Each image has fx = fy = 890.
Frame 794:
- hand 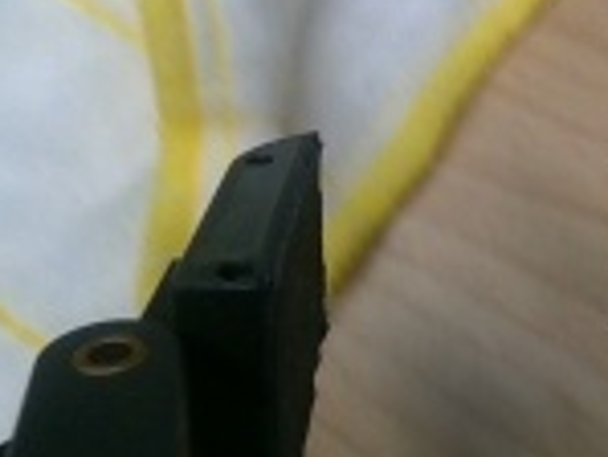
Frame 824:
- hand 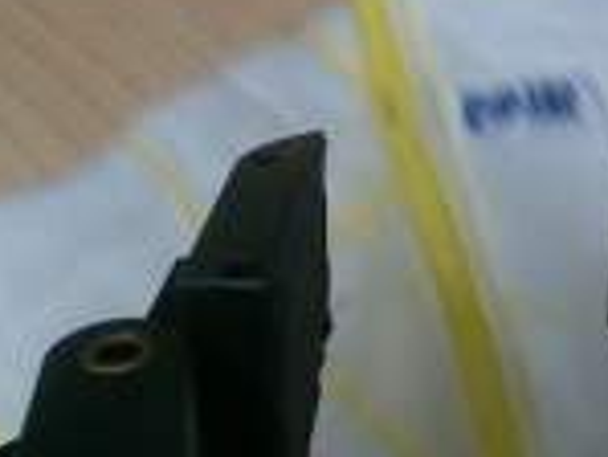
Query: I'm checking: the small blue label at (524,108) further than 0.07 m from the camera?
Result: Yes.
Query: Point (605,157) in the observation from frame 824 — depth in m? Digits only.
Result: 0.17
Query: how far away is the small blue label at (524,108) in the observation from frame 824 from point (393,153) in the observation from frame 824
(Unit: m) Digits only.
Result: 0.03
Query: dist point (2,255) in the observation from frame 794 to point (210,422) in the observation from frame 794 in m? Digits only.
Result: 0.08
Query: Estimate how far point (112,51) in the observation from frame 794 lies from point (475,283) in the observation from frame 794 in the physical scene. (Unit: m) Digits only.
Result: 0.07
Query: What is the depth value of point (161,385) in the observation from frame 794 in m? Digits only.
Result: 0.07
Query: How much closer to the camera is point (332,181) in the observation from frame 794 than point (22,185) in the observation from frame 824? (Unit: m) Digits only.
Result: 0.03
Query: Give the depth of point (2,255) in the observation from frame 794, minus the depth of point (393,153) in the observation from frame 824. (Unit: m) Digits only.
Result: -0.02
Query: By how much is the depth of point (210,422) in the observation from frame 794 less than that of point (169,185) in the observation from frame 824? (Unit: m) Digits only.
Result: 0.09
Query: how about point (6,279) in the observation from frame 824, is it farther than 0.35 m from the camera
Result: No.
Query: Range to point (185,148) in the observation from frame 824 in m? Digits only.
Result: 0.17
